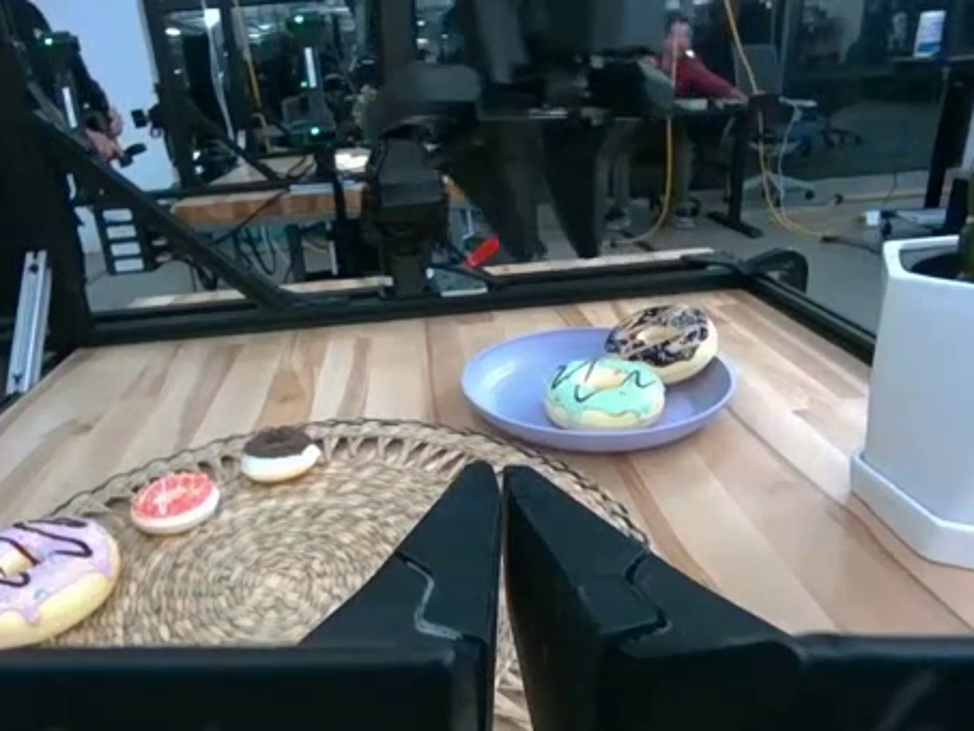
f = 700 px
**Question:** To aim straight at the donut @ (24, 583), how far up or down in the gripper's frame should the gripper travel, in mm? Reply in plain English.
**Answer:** The up/down offset of the donut @ (24, 583) from the tool axis, in the gripper's frame, is 143mm down.

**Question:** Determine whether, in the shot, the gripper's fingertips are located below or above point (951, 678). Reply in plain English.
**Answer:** In the shot, the gripper's fingertips are above point (951, 678).

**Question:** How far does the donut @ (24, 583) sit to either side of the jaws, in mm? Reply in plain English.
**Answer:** The sideways correction needed to align the end effector with the donut @ (24, 583) is 208mm left.

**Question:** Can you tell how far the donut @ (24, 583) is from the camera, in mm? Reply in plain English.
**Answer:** The z-distance from the camera to the donut @ (24, 583) is 324mm.

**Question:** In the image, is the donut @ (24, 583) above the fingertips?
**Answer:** No.

